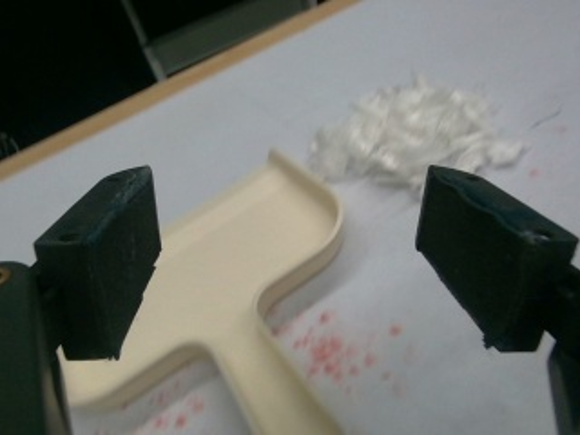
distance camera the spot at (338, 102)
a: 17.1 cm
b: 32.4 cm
b
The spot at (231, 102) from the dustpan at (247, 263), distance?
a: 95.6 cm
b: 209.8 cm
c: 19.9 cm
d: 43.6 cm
c
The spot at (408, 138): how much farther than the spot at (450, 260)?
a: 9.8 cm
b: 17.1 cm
b
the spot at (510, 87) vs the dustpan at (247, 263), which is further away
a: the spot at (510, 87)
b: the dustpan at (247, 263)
a
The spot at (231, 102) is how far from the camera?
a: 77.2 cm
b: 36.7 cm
b
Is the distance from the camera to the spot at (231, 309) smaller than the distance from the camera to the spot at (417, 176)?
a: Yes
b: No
a
